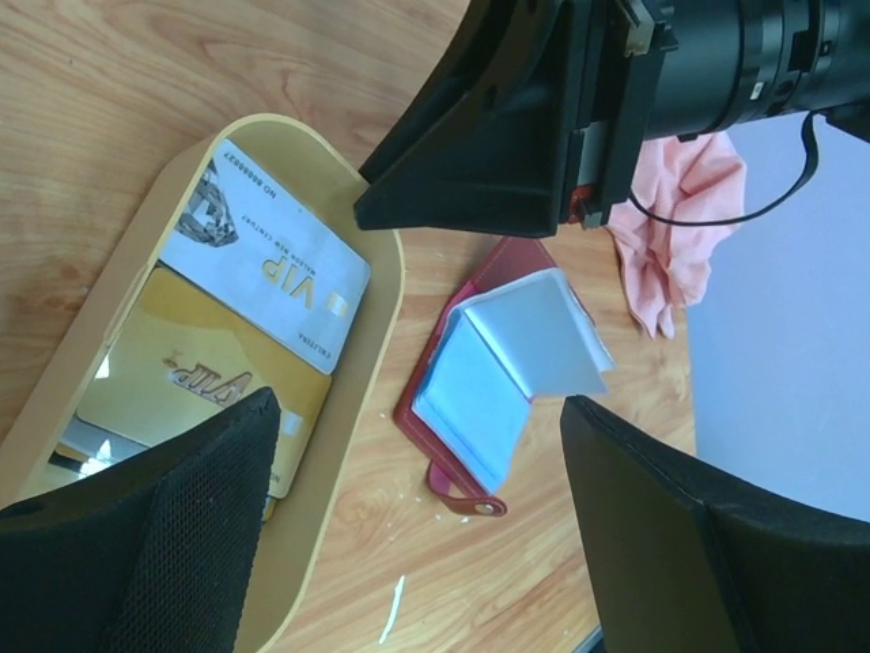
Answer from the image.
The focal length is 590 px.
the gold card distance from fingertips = 9.4 cm.
